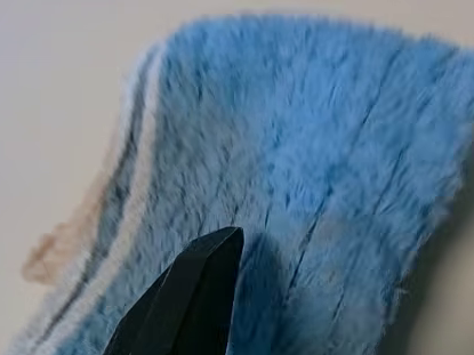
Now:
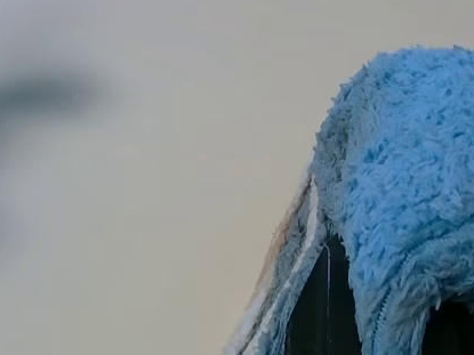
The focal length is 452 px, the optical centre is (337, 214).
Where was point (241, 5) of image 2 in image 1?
out of view
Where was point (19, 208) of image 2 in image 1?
out of view
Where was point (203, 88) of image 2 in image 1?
out of view
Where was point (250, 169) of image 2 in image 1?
out of view
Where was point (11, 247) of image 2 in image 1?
out of view
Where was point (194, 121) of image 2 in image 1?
out of view
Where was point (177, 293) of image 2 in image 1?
out of view
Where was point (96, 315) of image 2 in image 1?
out of view
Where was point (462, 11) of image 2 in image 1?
out of view
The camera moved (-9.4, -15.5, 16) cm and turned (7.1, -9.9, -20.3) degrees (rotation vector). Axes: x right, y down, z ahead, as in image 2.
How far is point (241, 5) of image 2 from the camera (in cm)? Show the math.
Match in image 1: out of view, so can't triangulate
Depth ≈ 23.0 cm
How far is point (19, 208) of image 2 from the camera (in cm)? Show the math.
Match in image 1: out of view, so can't triangulate
Depth ≈ 19.8 cm
